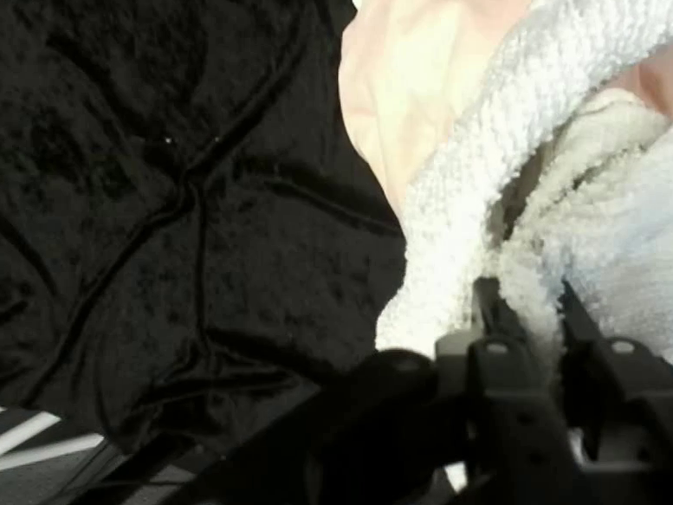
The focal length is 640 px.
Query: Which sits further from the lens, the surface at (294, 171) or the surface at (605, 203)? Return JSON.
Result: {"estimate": "surface at (294, 171)"}
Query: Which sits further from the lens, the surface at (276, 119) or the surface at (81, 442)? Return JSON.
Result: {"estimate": "surface at (81, 442)"}
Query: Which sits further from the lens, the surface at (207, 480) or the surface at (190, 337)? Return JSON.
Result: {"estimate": "surface at (190, 337)"}
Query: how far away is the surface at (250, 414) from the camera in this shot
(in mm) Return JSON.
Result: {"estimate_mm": 627}
